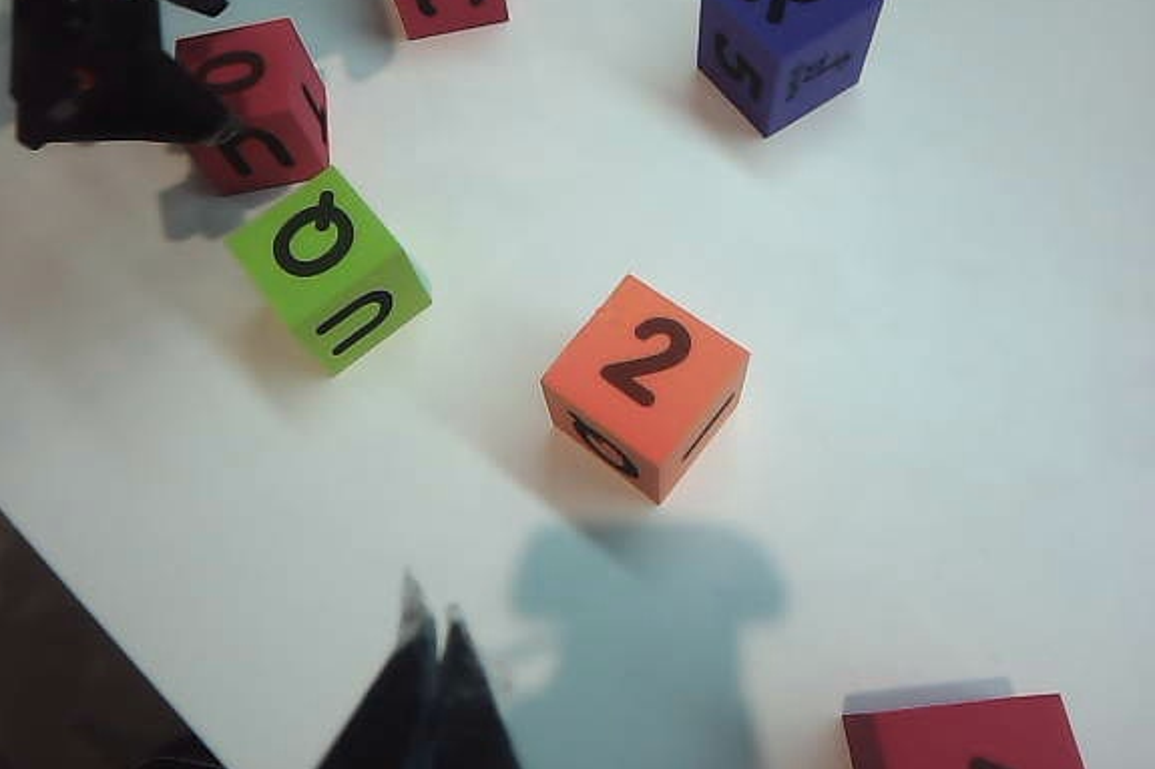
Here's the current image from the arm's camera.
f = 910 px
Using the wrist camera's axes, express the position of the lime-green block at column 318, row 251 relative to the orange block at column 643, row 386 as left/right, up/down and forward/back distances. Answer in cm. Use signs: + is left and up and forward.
[11.7, 4.6, 4.0]
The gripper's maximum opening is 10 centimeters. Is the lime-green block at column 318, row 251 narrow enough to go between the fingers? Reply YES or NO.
YES.
